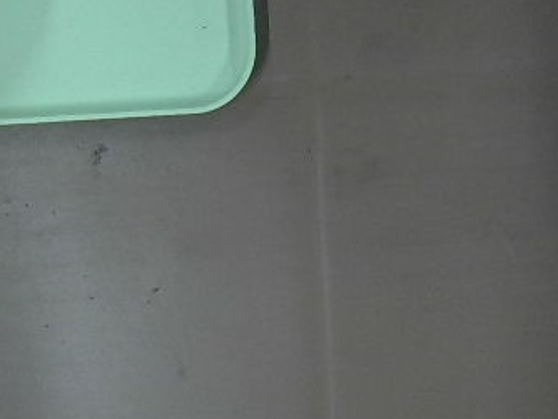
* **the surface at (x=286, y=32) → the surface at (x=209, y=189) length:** 96 mm
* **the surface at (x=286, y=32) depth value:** 426 mm
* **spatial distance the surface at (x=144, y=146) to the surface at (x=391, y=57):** 145 mm
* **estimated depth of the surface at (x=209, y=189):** 438 mm
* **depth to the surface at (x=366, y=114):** 432 mm
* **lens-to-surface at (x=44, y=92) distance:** 428 mm
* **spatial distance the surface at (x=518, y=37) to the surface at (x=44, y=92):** 260 mm
